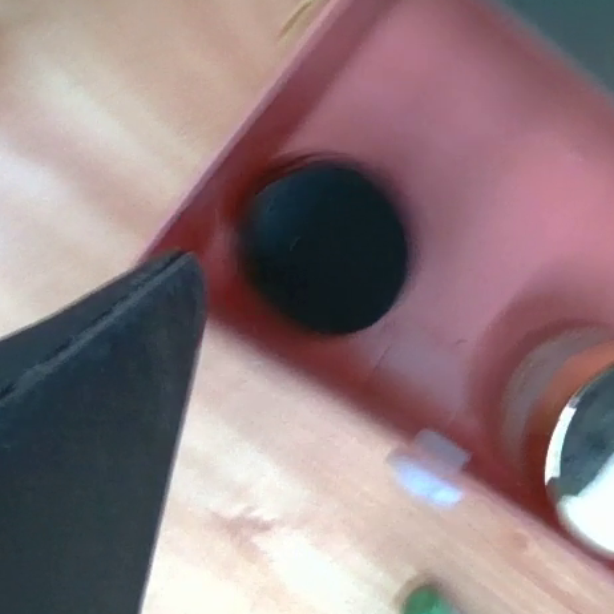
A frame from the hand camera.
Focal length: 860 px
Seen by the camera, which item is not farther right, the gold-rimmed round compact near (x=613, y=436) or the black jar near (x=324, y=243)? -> the black jar
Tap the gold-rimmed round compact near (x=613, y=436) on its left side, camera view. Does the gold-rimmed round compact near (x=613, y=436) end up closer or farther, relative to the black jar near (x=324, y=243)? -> farther
